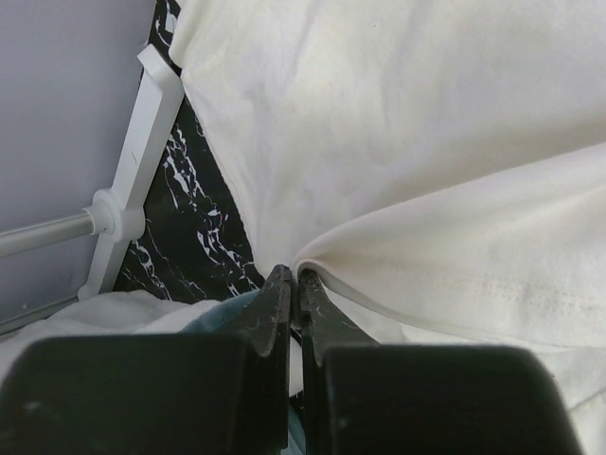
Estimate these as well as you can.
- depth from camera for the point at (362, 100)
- 7.4 inches.
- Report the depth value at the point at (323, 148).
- 8.2 inches.
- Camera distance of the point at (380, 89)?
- 7.1 inches.
